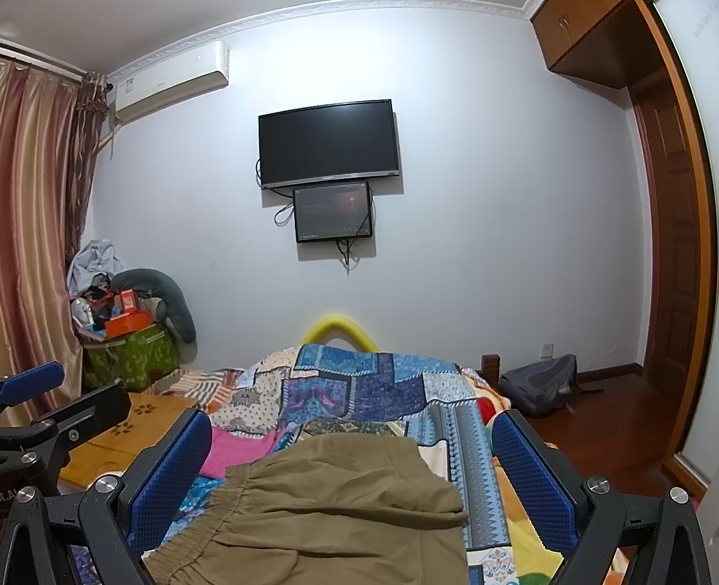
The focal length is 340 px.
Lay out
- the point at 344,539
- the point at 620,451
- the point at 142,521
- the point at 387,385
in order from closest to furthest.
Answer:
the point at 142,521
the point at 344,539
the point at 387,385
the point at 620,451

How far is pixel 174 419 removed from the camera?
2.740ft

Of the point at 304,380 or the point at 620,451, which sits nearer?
the point at 304,380

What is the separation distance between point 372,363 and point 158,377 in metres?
1.330

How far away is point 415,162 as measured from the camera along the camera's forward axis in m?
1.707

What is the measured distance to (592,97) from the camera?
1.572 metres

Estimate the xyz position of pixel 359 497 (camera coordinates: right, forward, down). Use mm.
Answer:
(1, 412, 288)

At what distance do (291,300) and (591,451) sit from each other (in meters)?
1.740

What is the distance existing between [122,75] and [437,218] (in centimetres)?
248.3

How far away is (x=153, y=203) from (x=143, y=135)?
1.730 feet

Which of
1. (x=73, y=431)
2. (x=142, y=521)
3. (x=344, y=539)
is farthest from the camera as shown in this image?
(x=344, y=539)

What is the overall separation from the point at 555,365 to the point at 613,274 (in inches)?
31.01

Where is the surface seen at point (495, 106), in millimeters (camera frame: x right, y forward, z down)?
(791, 1633, -1099)

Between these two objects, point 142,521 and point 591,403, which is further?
point 591,403

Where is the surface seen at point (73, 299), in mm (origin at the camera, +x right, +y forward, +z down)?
(-1744, 1506, -4)

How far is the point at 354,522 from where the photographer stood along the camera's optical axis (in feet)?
1.219

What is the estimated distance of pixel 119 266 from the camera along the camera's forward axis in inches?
71.56

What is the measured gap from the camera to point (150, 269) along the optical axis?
1692mm

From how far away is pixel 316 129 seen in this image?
5.385 feet

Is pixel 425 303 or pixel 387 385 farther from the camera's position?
pixel 425 303

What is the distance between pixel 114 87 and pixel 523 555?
10.178 ft

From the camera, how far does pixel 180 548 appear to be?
27.0 cm

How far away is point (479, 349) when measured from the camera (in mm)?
1839
